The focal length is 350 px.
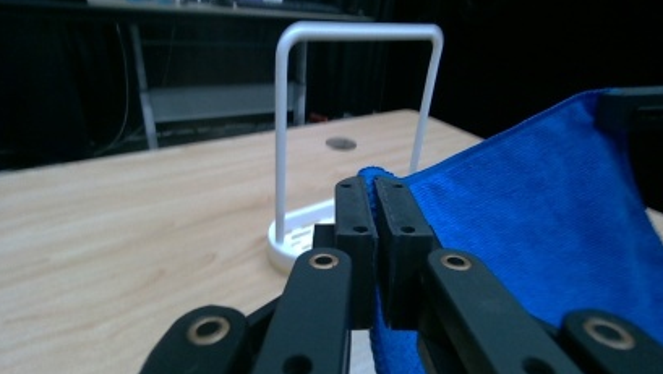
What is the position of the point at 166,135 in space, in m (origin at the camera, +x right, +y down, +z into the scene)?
(-0.945, -0.297, 2.011)

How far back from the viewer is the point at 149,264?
0.970ft

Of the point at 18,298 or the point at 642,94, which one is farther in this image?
the point at 18,298

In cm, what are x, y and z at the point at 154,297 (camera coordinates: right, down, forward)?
(-13.4, 8.4, 26.7)

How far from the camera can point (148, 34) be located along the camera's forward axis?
5.238 ft

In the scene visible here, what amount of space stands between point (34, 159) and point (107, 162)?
157.1 centimetres

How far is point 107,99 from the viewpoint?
1.730 metres

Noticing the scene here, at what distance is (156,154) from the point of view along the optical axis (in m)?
0.469

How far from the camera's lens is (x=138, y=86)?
4.752 ft

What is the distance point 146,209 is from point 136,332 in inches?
6.11

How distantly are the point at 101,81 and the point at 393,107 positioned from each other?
1397mm

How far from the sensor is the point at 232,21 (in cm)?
102.8

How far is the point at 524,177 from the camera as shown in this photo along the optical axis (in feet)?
0.667

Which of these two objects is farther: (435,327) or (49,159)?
(49,159)

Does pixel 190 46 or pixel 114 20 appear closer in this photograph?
pixel 114 20

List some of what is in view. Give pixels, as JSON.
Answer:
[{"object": "arch", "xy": [355, 33]}]

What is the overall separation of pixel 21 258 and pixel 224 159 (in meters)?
0.236

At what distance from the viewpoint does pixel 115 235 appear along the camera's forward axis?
1.057 feet
